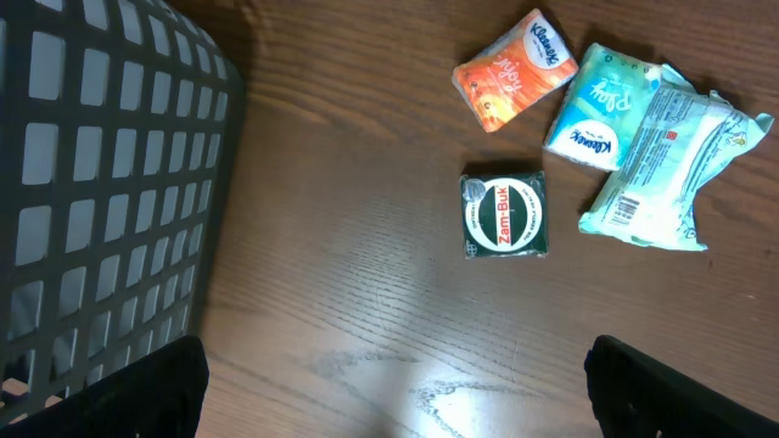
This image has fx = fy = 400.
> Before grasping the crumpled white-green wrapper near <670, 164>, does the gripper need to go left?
No.
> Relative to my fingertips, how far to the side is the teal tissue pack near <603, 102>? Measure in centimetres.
14.3 centimetres to the right, roughly.
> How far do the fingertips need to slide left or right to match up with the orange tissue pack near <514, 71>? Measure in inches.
3.3 inches to the right, roughly.
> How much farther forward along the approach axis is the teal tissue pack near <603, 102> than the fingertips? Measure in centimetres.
Roughly 20.4 centimetres.
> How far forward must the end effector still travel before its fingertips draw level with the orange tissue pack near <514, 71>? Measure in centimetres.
21.6 centimetres forward.
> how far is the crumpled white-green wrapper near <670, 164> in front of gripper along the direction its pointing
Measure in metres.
Roughly 0.178 metres.
